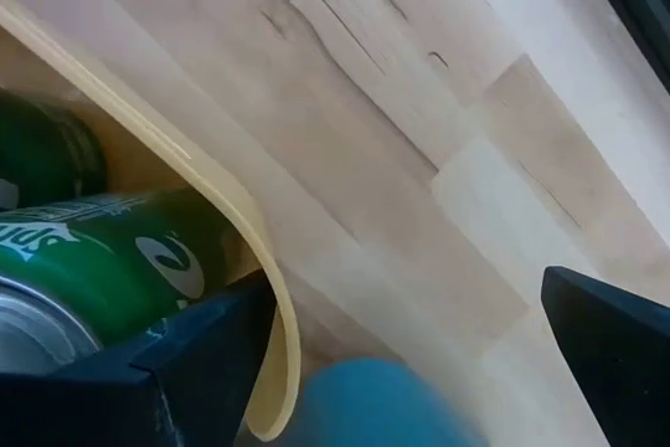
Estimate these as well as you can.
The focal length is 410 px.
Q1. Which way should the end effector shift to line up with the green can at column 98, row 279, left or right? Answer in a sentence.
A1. In the photo, the green can at column 98, row 279 is found to the left of the gripper.

